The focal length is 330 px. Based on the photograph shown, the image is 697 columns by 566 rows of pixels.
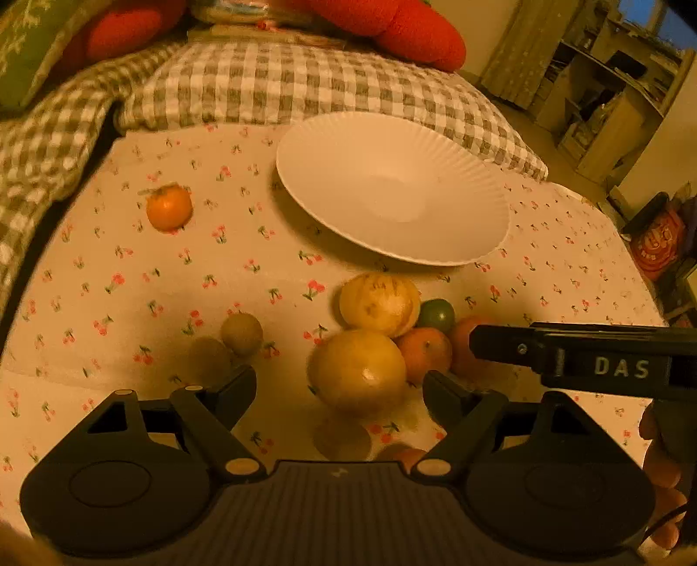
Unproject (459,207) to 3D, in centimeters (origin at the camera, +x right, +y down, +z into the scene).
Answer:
(10.5, -7.8, 25.9)

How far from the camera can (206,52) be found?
0.286m

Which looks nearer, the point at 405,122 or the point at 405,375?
the point at 405,375

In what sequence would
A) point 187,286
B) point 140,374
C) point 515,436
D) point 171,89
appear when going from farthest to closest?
1. point 171,89
2. point 187,286
3. point 140,374
4. point 515,436

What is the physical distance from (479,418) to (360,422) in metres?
0.105

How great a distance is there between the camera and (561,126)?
1542 millimetres

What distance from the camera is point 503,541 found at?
0.120 feet

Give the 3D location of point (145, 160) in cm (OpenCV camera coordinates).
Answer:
(-18.6, -13.1, 25.0)

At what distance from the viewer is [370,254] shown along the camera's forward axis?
0.777 feet

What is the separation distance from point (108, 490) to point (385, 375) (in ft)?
0.436

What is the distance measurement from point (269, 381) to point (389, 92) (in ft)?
1.074

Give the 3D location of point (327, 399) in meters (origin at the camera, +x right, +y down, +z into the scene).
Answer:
(-0.006, 0.053, 0.163)

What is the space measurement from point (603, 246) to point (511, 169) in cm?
17.6

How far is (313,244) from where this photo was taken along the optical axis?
23.2 centimetres

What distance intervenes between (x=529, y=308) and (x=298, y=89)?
31.2 cm

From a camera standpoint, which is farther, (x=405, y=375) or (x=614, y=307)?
(x=614, y=307)

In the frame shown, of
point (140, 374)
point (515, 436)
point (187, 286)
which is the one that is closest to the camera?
point (515, 436)

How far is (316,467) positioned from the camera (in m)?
0.061

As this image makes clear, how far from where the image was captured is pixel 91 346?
15.8 cm

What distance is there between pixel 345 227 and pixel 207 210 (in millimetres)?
114

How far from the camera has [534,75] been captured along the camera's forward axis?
138.5cm

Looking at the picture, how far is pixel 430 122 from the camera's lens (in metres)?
0.331
